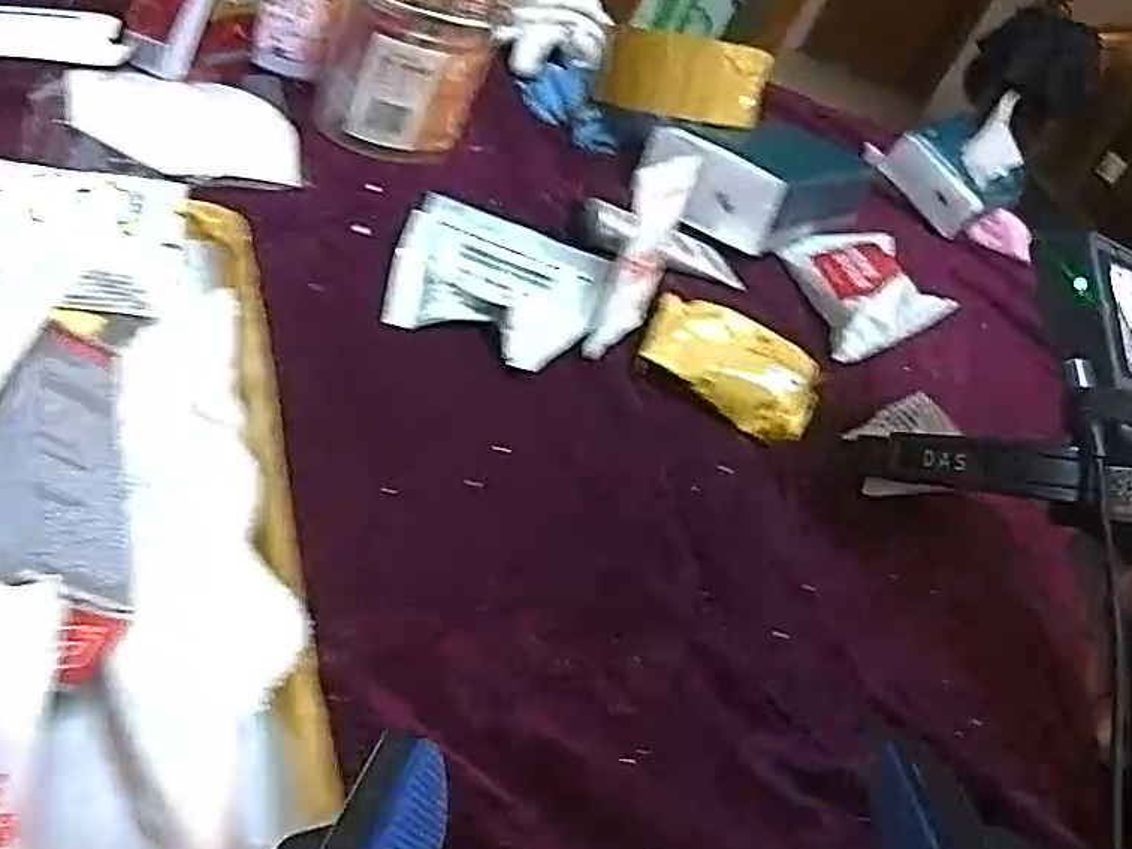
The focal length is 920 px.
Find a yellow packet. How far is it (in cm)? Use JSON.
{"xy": [745, 369], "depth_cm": 38.0}
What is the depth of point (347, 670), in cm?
22.8
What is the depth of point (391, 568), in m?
0.258
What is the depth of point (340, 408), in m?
0.293
